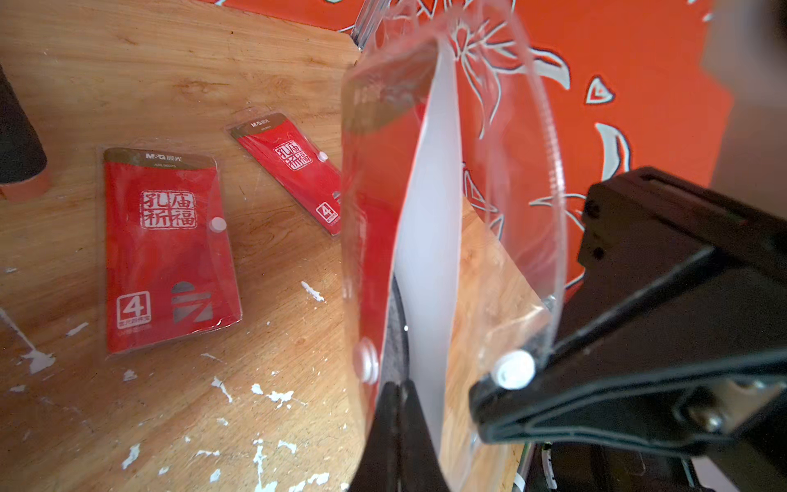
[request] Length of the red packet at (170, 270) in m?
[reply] 0.161 meters.
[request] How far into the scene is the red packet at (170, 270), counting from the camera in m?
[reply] 0.214 meters.
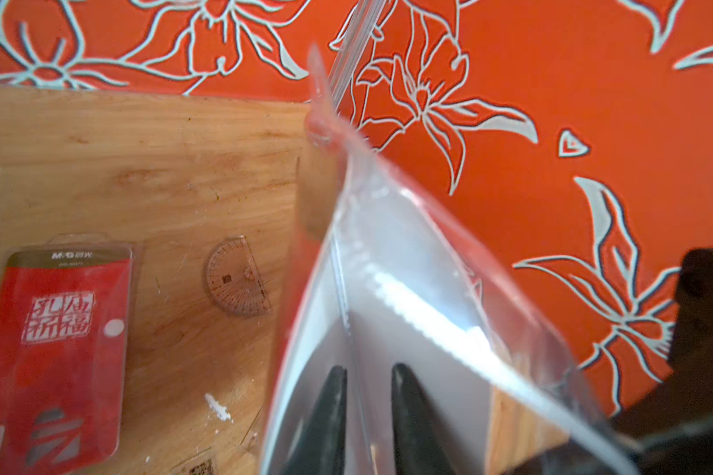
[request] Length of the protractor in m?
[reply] 0.085 meters.
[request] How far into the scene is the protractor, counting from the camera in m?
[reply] 0.314 meters.
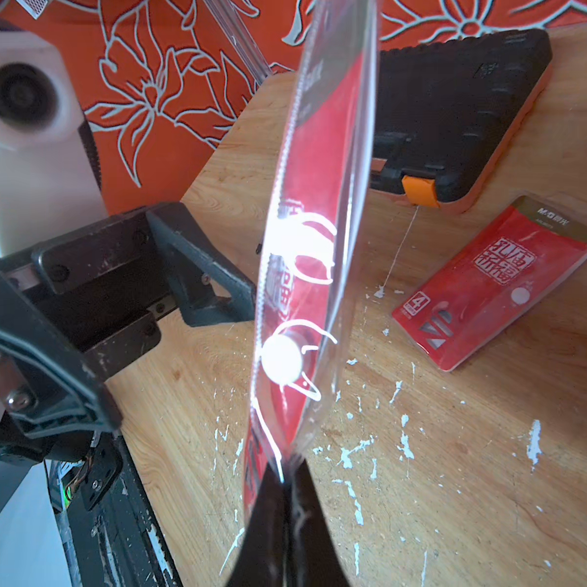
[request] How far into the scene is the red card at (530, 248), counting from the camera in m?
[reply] 0.287 meters.
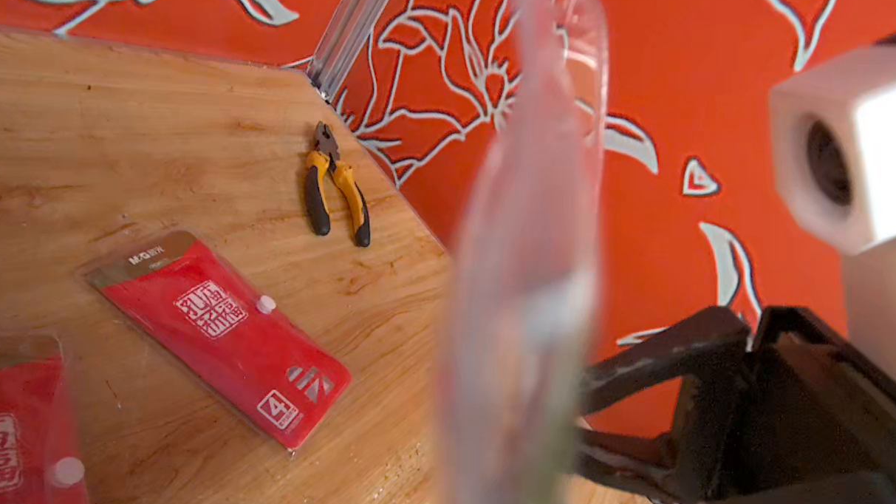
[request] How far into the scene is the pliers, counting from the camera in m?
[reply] 0.516 meters.
